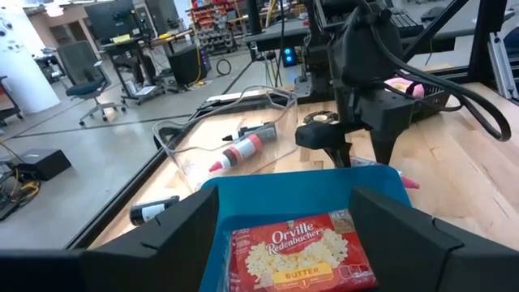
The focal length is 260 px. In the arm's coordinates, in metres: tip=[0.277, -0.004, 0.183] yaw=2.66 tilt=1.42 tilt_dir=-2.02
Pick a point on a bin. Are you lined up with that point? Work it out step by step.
Bin: pixel (244, 186)
Where the gripper would land if it went straight down: below the image
Error right in the image ≈ -0.067 m
Error up in the image ≈ 0.213 m
Image right, in the arm's axes = (cos(yaw), sin(yaw)) = (cos(2.66), sin(2.66)) = (-0.886, 0.463)
Image up, in the arm's axes = (-sin(yaw), cos(yaw)) = (-0.463, -0.886)
Move = error right · image right + error up · image up = -0.067 · (-0.886, 0.463) + 0.213 · (-0.463, -0.886) = (-0.039, -0.220) m
New position = tip + move = (0.277, -0.004) + (-0.039, -0.220) = (0.238, -0.224) m
Distance to move = √((-0.039)² + (-0.220)²) = 0.223 m
Lined up (within 0.02 m)? 0.223 ≥ 0.02, so no
